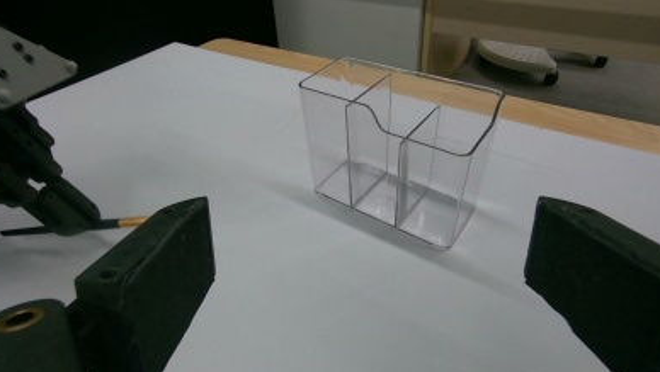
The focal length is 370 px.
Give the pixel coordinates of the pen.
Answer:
(130, 221)

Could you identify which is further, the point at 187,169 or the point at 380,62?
the point at 380,62

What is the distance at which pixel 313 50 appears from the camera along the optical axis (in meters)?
1.75

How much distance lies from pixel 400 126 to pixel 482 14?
4.117 feet

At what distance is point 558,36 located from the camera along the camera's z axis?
1.21 meters

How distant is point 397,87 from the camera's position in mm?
277

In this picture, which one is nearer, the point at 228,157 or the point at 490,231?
the point at 490,231

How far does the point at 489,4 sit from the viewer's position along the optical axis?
1273 millimetres

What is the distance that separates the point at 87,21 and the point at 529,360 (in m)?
1.50

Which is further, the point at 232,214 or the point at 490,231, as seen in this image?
the point at 232,214

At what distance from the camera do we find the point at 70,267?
0.28m

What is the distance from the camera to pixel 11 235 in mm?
303

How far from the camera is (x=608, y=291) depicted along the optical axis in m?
0.07

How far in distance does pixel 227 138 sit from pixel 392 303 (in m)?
0.26

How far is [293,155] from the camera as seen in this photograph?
370mm

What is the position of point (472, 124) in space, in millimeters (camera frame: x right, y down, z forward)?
(97, -42, 251)

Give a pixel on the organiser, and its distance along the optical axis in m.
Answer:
(397, 146), 0.234 m

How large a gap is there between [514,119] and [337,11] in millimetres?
1338

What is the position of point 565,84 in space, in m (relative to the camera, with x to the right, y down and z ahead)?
(1.088, -0.471, 1.681)
